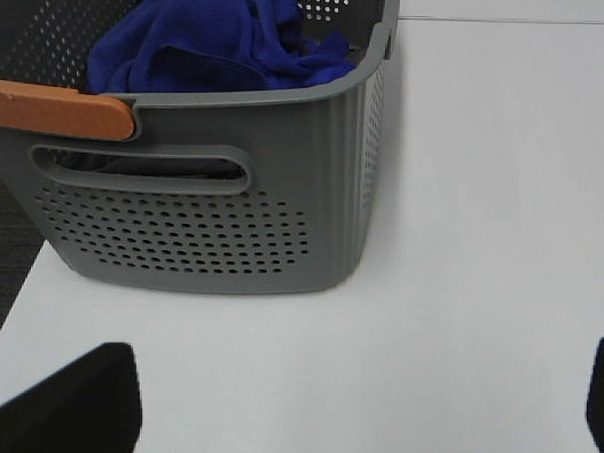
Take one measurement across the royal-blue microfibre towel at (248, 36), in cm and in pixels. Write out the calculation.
Physical span ≈ 22.1 cm
Edge pixels: (99, 38), (339, 35)
Span in the image = √((339 − 99)² + (38 − 35)²) = 240 px
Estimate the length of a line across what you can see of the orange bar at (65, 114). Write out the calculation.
Physical span ≈ 2.5 cm
Edge pixels: (63, 136), (69, 88)
Span in the image = √((69 − 63)² + (136 − 88)²) = 48 px
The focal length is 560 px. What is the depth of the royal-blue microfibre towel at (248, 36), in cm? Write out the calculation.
Depth = focal length × physical span / span in the image = 560 × 22.1 / 240 = 51.6 cm
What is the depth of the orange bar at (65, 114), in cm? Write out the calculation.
Depth = focal length × physical span / span in the image = 560 × 2.5 / 48 = 29.2 cm
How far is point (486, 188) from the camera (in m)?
0.503
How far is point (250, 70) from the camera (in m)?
0.432
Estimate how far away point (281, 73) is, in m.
0.485
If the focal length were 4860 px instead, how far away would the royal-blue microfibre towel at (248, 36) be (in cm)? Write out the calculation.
Depth = focal length × physical span / span in the image = 4860 × 22.1 / 240 = 447.5 cm
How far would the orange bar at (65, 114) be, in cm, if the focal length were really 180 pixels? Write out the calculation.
Depth = focal length × physical span / span in the image = 180 × 2.5 / 48 = 9.4 cm
